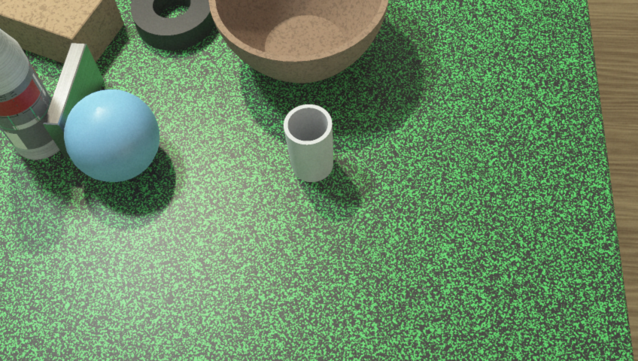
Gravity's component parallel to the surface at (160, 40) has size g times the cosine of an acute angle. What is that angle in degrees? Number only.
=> 0
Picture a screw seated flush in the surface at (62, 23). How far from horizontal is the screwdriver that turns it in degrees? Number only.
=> 90
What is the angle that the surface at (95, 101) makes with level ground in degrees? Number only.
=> 15
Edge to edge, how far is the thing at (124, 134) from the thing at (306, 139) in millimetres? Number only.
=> 93
